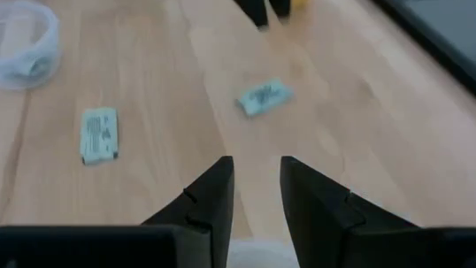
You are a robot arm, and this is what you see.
[INFO] width (the pale green packet at (x=99, y=129)): 3.4 centimeters.
[INFO] the pale green packet at (x=99, y=129) z-depth: 27.4 centimeters.
